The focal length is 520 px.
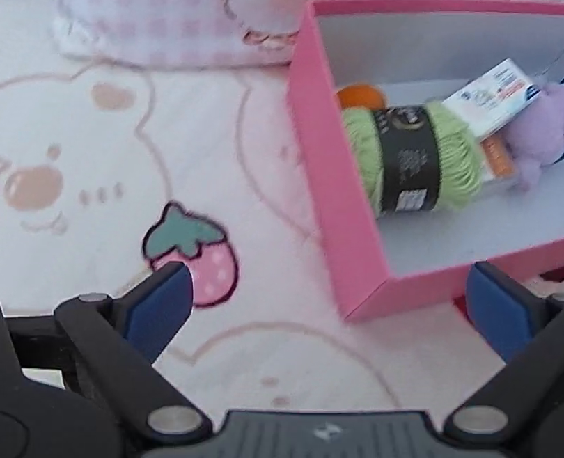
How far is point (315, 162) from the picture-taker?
1.217ft

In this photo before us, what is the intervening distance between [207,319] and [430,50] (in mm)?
284

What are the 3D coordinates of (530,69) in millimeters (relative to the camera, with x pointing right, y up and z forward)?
(251, 156, 465)

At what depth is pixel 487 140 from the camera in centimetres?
39.9

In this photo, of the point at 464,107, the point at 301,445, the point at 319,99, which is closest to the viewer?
the point at 301,445

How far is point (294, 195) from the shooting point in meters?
0.395

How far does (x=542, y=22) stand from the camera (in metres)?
0.394

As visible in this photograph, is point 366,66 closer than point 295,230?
No

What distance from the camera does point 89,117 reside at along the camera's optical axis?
38.9 centimetres

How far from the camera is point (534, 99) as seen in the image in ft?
1.293

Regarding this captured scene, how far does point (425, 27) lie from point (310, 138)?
133 mm

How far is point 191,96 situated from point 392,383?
0.270m

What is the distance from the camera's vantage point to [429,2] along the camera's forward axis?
0.352 metres

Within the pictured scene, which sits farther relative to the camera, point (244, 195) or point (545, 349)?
point (244, 195)

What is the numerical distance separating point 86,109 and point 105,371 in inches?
14.12

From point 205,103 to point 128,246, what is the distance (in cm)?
13.4

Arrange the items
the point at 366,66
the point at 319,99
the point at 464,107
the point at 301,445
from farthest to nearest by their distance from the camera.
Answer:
the point at 366,66, the point at 464,107, the point at 319,99, the point at 301,445

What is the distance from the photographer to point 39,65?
0.396 meters

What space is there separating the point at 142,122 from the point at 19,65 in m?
0.129

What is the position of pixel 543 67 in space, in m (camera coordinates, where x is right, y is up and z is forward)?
(0.268, 0.159, 0.466)

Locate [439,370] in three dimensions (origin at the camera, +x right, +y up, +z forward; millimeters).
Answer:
(110, -104, 353)

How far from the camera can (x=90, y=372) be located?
79 millimetres
